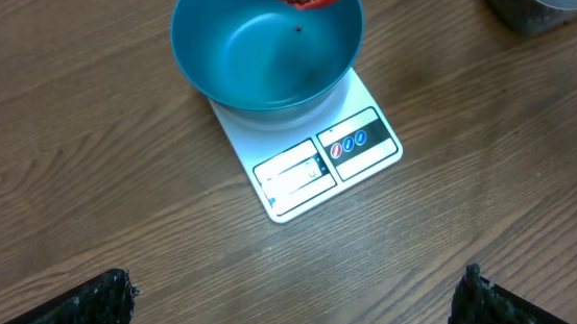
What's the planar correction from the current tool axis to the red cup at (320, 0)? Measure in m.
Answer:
right: 0.016 m / up: 0.075 m
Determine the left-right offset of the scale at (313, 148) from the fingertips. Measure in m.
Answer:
right: 0.016 m
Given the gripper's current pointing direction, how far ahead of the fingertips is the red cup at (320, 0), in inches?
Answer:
approximately 7.7 in
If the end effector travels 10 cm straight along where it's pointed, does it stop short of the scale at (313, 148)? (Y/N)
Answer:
Y
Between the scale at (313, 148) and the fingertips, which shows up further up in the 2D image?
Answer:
the scale at (313, 148)
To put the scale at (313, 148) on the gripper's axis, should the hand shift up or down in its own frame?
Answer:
down
